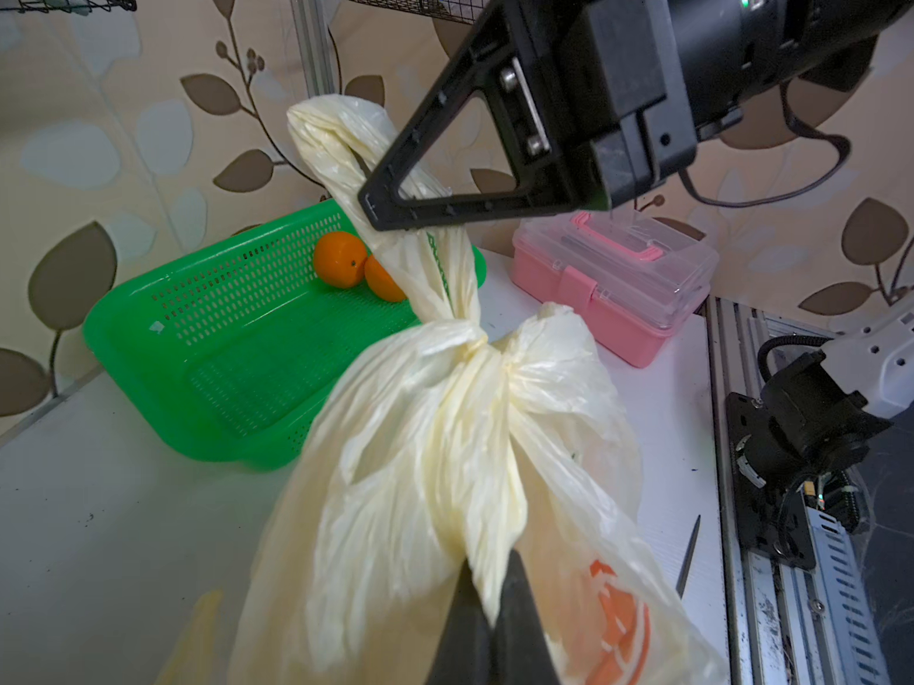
Prompt: How wide do my fingers need to spread to hold the orange at (341, 251) in inches? Leave out the unit.
Response: 3

Prompt: What is the depth value of the basket at (224, 339) in inches? Leave out the unit.
Response: 19

